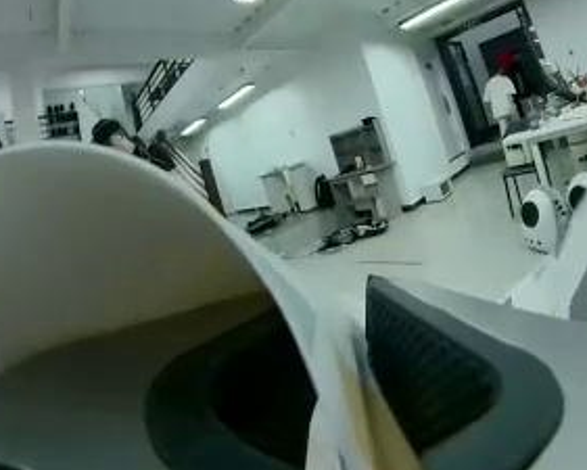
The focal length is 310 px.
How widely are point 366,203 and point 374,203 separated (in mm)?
224

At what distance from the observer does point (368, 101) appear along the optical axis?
387.5 centimetres

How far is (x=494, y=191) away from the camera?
345.4 cm

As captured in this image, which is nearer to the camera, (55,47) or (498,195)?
(55,47)

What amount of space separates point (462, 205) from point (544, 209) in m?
1.871

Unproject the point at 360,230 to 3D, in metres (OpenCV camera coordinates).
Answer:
(0.781, -0.031, 3.750)

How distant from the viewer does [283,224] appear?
4.609m

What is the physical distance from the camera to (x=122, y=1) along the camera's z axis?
221.6 centimetres

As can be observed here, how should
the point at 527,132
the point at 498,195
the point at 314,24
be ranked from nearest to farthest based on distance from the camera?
the point at 527,132 → the point at 498,195 → the point at 314,24

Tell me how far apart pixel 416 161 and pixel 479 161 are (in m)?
1.787

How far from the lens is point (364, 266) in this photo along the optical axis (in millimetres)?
3003

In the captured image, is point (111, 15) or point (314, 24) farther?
point (314, 24)

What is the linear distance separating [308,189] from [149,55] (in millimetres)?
3056

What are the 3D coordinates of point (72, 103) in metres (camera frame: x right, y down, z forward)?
(-6.682, -3.349, 7.996)

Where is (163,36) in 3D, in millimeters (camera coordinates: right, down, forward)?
(-1569, -2125, 3027)

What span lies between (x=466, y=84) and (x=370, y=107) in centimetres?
220.9

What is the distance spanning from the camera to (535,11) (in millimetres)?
3095

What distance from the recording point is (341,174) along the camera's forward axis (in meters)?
4.591

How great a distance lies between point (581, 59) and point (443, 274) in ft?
13.692

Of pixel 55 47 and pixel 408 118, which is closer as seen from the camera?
pixel 55 47

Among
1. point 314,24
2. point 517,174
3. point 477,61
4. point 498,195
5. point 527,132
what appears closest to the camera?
point 527,132

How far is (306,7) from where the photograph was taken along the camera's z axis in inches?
123.86

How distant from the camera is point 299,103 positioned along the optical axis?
4709 mm
